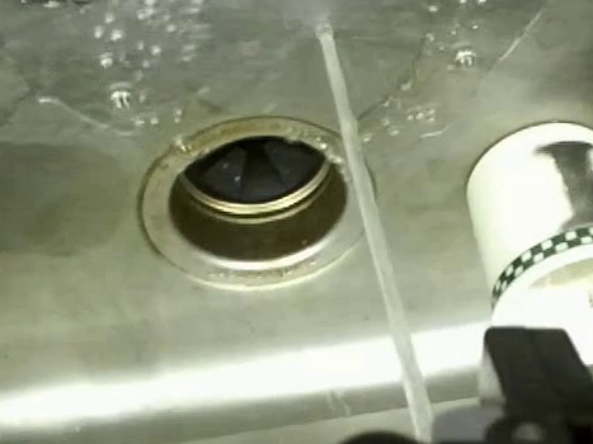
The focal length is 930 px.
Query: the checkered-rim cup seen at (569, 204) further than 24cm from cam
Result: Yes
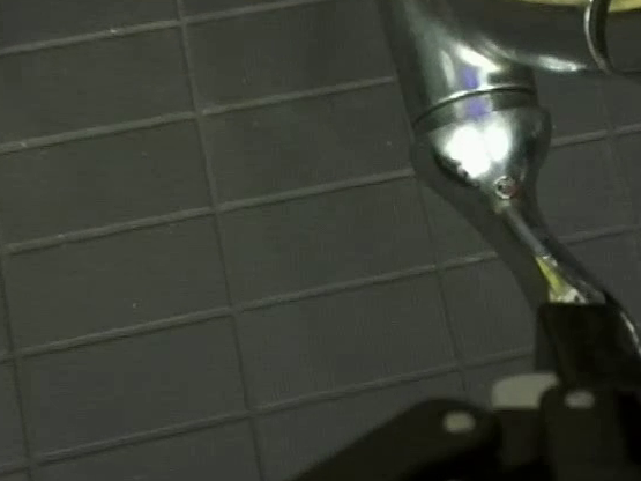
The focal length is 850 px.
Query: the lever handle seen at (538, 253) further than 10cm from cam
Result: Yes
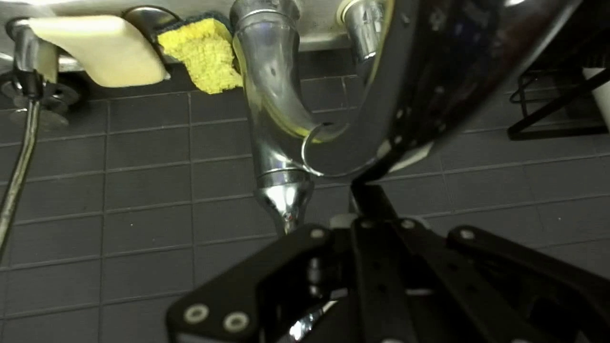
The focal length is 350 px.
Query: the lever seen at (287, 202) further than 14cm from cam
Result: Yes
